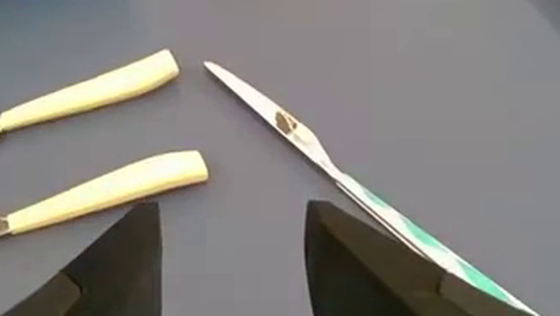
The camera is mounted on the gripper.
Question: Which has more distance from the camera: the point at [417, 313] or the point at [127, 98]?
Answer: In terms of distance to the camera, between the point at [127, 98] and the point at [417, 313] the larger belongs to the point at [127, 98].

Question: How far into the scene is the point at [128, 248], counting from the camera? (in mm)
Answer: Seen from the camera, the point at [128, 248] lies at a depth of 81 millimetres.

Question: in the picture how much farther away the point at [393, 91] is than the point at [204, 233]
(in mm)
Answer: Depth-wise, the point at [393, 91] exceeds the point at [204, 233] by 71 millimetres.

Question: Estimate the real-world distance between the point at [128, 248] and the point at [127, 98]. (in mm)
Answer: The direct distance between the point at [128, 248] and the point at [127, 98] works out to 265 millimetres.

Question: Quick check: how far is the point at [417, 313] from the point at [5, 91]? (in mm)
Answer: The point at [5, 91] lies at a distance from the point at [417, 313] of about 319 millimetres.

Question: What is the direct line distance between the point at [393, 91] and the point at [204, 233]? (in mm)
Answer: The segment joining the point at [393, 91] and the point at [204, 233] has a length of 154 millimetres.

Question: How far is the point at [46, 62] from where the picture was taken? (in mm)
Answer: The camera sees the point at [46, 62] at a depth of 338 millimetres.

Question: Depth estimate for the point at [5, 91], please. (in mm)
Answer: The picture puts the point at [5, 91] at a depth of 322 millimetres.

